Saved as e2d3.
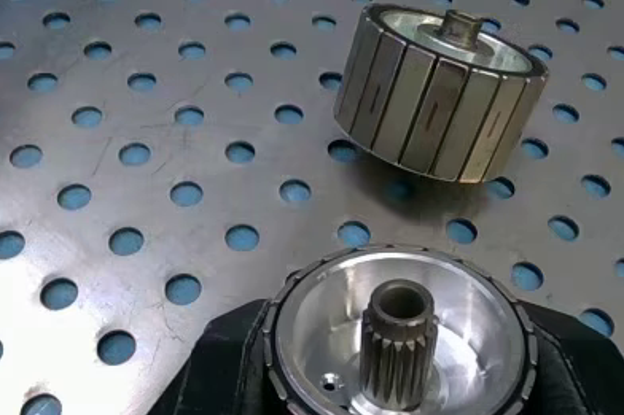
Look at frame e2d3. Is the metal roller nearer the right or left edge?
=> right
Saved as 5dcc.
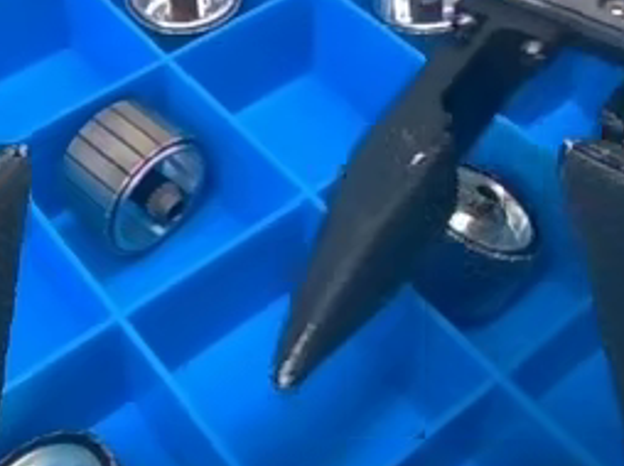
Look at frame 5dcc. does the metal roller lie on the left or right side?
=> left
